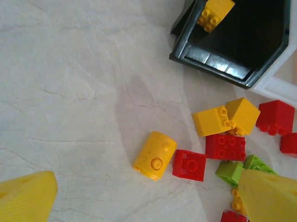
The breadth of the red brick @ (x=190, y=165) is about 3.7 cm.
